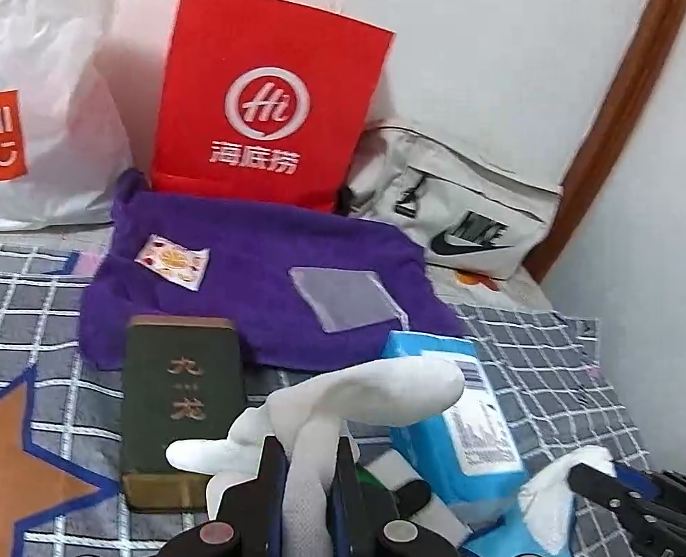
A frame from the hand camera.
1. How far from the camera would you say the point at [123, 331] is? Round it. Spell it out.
eleven inches
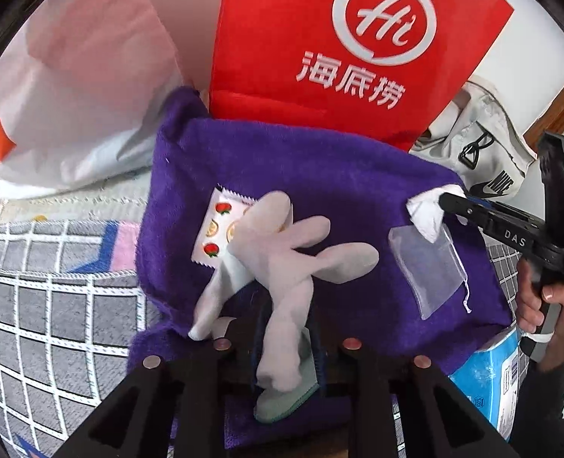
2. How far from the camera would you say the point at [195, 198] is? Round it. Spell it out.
six inches
